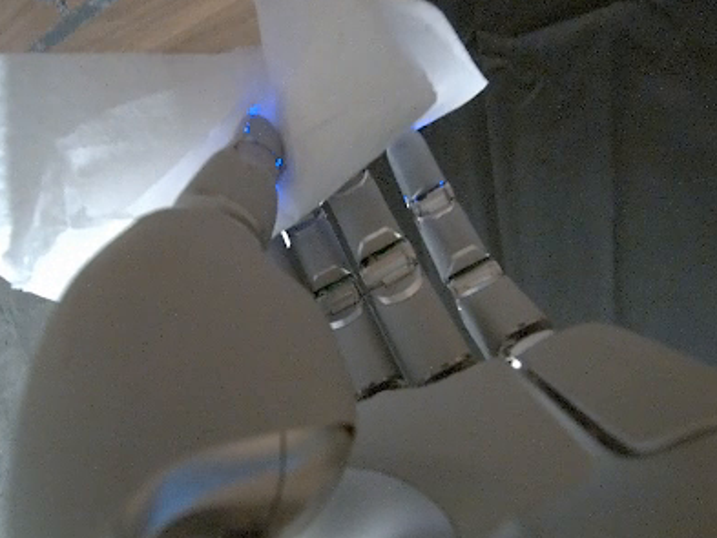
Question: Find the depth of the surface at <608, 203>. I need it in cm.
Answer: 41.3

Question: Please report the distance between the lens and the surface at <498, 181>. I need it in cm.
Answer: 44.9

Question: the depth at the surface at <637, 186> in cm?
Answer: 39.9

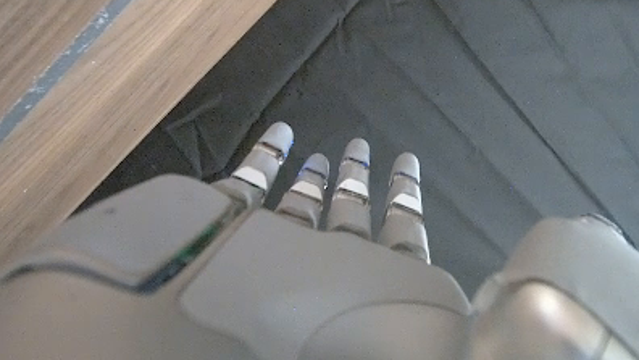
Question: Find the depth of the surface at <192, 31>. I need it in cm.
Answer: 38.8

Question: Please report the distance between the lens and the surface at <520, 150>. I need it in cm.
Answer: 53.1

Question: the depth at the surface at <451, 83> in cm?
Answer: 51.5

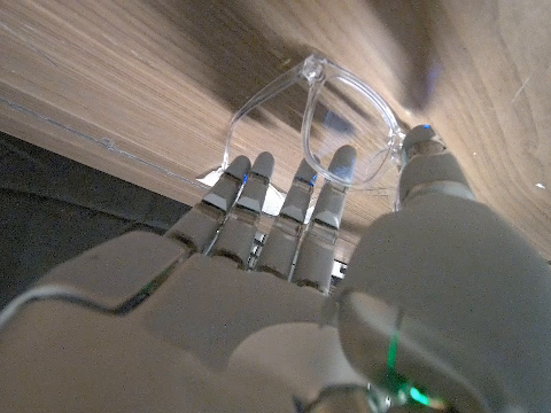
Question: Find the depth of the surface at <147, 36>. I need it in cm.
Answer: 14.9

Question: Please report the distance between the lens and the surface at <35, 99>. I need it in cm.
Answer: 29.8

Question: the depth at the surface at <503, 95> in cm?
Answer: 11.0

